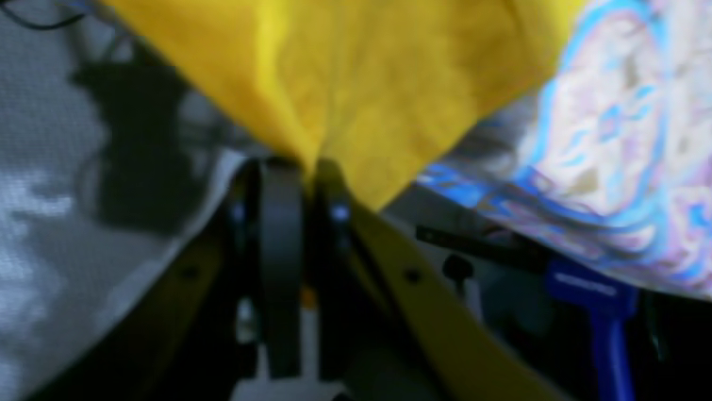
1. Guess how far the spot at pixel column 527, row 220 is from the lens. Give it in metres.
about 0.26 metres
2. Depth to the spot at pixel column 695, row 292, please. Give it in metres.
about 0.30 metres
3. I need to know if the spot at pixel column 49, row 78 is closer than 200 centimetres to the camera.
yes
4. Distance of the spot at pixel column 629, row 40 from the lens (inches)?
about 8 inches
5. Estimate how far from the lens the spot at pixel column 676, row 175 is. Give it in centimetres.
about 25 centimetres
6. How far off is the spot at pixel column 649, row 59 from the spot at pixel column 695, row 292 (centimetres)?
about 15 centimetres
